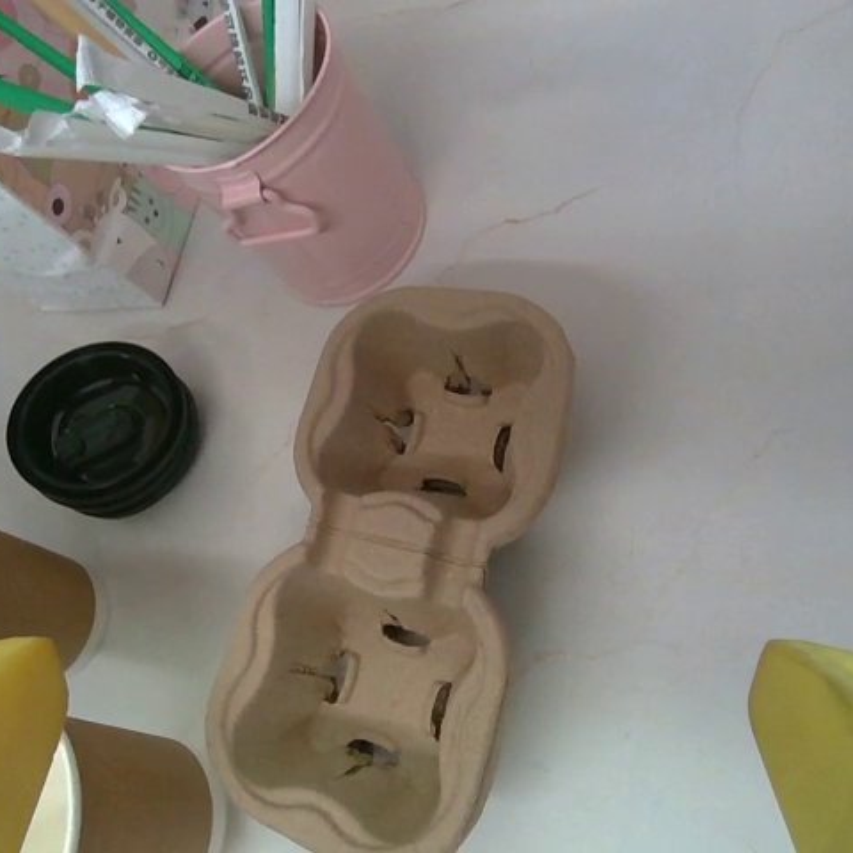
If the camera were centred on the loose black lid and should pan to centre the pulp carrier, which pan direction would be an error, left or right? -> left
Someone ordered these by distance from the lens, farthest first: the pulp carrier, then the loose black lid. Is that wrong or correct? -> wrong
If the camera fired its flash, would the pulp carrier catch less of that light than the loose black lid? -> no
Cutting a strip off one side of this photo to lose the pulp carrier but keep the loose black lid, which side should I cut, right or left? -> right
